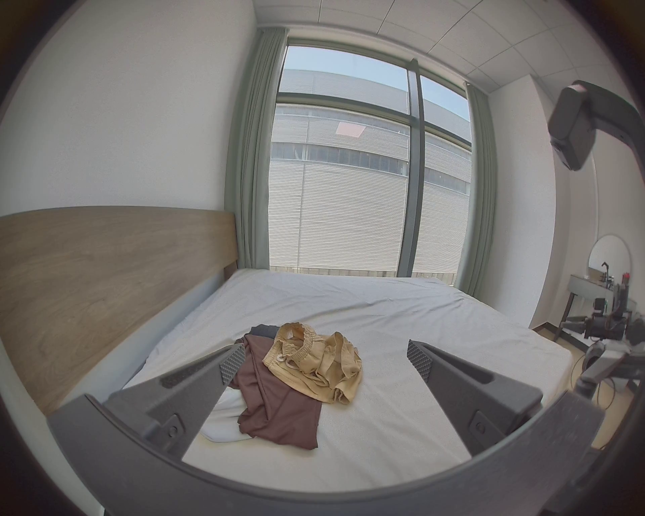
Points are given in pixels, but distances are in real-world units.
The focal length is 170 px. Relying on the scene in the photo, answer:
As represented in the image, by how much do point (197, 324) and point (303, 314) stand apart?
48.5 centimetres

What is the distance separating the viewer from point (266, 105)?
3.589 ft

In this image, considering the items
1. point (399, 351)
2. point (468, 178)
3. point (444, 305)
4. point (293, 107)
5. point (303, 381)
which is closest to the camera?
point (303, 381)

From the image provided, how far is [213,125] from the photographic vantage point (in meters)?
0.866

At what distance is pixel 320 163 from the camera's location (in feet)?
4.818

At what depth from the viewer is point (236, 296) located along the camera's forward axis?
0.916 m

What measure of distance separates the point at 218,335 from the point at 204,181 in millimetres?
923

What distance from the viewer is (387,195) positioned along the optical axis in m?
1.611

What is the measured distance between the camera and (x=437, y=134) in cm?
149.6

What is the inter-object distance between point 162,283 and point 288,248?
43.86 inches

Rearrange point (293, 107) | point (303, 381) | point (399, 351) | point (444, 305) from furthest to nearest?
point (293, 107) → point (444, 305) → point (399, 351) → point (303, 381)

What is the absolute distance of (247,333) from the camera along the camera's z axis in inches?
22.80

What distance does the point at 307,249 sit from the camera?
160.5 cm

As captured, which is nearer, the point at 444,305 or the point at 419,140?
the point at 444,305

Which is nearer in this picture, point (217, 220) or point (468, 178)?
point (217, 220)

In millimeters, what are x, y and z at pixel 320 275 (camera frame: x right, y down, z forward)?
(-11, 147, 1464)

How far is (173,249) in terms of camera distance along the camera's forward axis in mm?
606

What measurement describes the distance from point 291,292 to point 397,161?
1606mm

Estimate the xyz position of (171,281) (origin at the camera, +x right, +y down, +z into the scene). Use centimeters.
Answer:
(-62.7, 9.5, 58.4)

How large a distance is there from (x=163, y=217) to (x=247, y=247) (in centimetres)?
84.6

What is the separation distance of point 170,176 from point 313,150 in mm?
1205

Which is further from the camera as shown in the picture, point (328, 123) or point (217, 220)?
point (328, 123)

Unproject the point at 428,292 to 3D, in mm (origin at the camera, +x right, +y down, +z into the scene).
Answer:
(844, 271, 1239)
